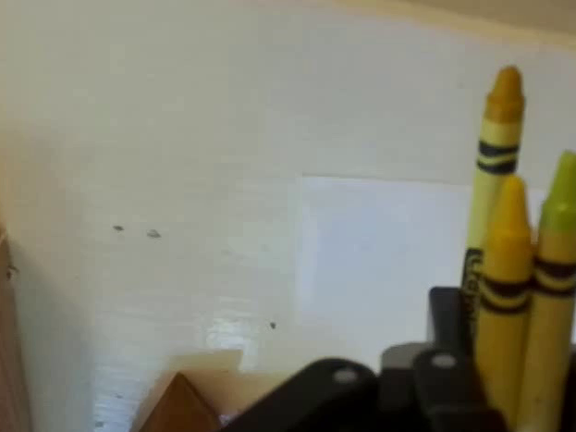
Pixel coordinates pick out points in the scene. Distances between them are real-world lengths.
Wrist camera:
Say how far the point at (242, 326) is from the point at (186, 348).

2.0 cm

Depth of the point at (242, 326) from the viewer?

20.7 cm

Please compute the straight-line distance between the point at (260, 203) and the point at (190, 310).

4.4 cm

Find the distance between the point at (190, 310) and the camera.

20.4 cm

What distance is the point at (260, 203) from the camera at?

18.2 cm

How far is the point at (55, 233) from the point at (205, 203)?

4.3 cm

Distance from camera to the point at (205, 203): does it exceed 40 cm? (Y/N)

N

